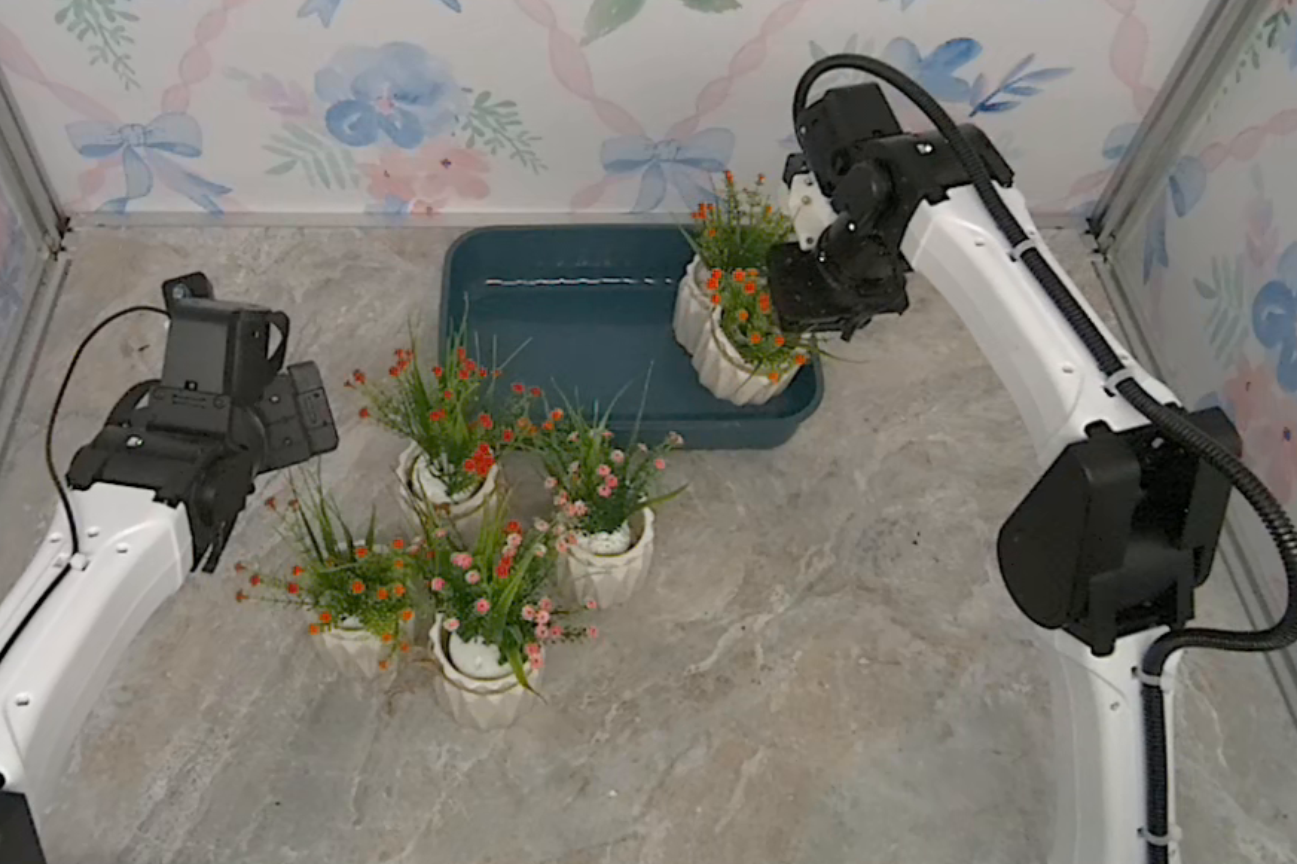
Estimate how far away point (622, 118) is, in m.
1.173
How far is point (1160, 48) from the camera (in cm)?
109.6
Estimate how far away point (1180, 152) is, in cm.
114.8
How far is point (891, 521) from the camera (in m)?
1.002
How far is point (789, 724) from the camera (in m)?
0.887
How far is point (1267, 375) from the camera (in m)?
1.020
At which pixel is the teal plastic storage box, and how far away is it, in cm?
(579, 317), 115.3 cm
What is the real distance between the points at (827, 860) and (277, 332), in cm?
56.0
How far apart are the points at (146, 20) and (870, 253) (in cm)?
72.1
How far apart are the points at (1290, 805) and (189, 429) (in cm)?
86.3
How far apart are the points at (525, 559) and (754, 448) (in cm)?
34.4
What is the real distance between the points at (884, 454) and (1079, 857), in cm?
44.0
